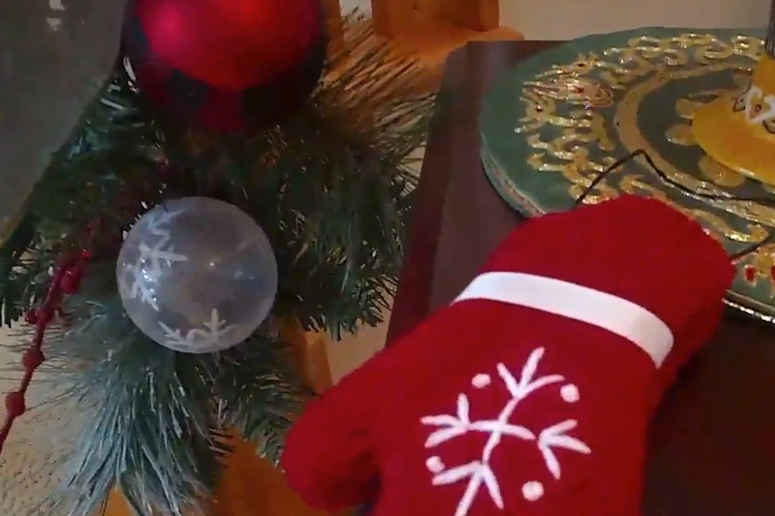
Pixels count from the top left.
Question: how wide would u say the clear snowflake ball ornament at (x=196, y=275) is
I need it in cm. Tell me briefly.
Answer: Around 7.4 cm, I'd say.

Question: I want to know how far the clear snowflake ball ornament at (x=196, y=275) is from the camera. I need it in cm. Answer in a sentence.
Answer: The clear snowflake ball ornament at (x=196, y=275) sits about 34.8 cm away.

